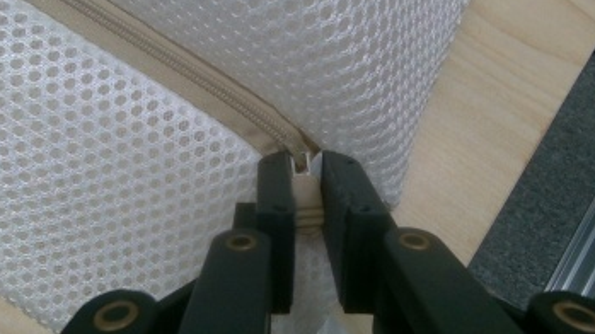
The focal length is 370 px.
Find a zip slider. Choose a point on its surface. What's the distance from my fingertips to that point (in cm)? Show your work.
Where the fingertips would meet: pixel (299, 178), depth: about 11.2 cm
Zip slider: pixel (304, 178), depth: about 9.6 cm
Ahead = object depth - fingertip depth = 9.6 - 11.2 = -1.6 cm
Right of the fingertips: about 0.0 cm
Down from the fingertips: about -0.1 cm
Straight-line distance = sqrt(ahead^2 + right^2 + down^2) = sqrt((-1.6)^2 + 0.0^2 + (-0.1)^2) = 1.6 cm
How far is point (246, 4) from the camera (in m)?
0.10
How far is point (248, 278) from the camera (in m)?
0.06
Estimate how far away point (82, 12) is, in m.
0.10
